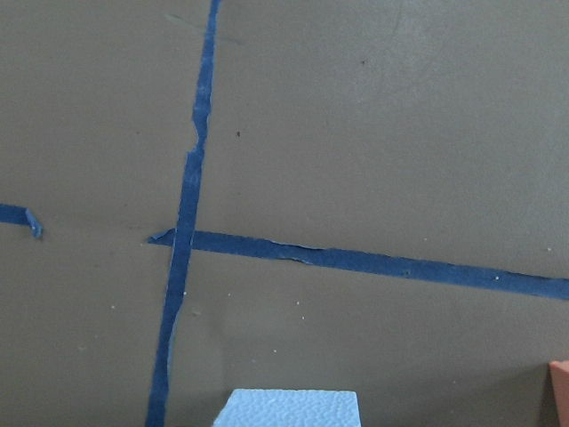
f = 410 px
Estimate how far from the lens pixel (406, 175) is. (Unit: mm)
I'd estimate 203 mm.
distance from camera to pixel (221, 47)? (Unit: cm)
Close to 21.8 cm.
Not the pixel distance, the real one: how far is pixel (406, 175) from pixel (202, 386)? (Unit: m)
Roughly 0.146 m.
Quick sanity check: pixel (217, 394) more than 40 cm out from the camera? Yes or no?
no
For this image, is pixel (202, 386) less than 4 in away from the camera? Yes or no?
no
